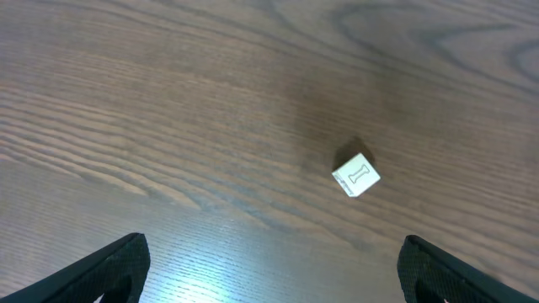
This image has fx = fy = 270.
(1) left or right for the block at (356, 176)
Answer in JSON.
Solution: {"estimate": "right"}
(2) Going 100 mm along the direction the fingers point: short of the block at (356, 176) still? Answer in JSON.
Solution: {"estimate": true}
